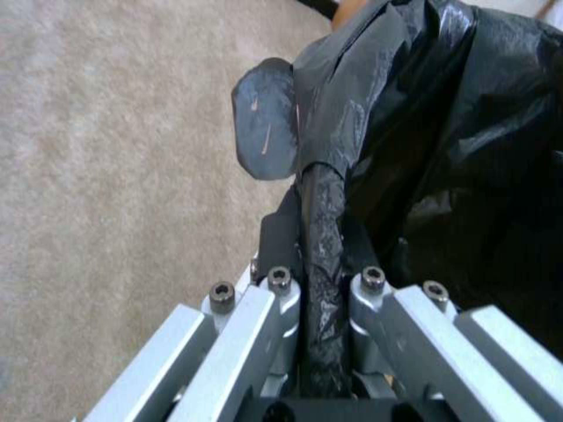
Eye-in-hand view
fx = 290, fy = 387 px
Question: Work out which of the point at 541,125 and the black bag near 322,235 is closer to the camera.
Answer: The black bag near 322,235 is closer.

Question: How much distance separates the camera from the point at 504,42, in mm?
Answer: 151mm from the camera.

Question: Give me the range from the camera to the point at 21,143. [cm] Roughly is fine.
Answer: That's 45cm.

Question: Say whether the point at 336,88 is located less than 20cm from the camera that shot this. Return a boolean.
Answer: True

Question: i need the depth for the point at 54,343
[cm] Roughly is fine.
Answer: Looks like 38cm.

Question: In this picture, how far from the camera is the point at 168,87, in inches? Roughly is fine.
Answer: Looks like 24in.

